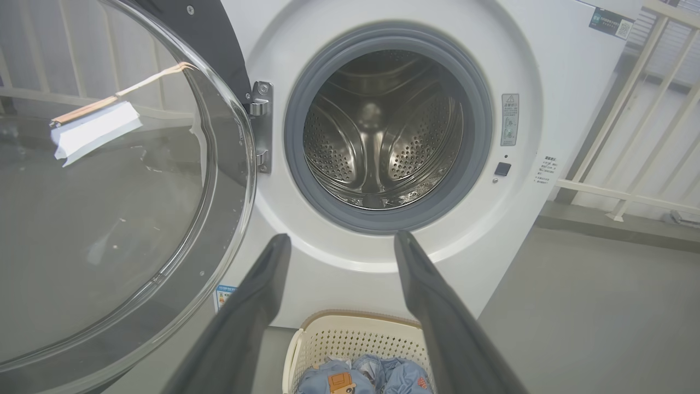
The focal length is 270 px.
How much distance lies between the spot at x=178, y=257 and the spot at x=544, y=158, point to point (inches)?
Straight line: 20.4 inches.
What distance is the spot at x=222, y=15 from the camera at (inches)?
I'd say 10.3 inches.
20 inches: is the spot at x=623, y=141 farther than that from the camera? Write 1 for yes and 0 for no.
1
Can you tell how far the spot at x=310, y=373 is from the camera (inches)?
It's roughly 17.8 inches from the lens.
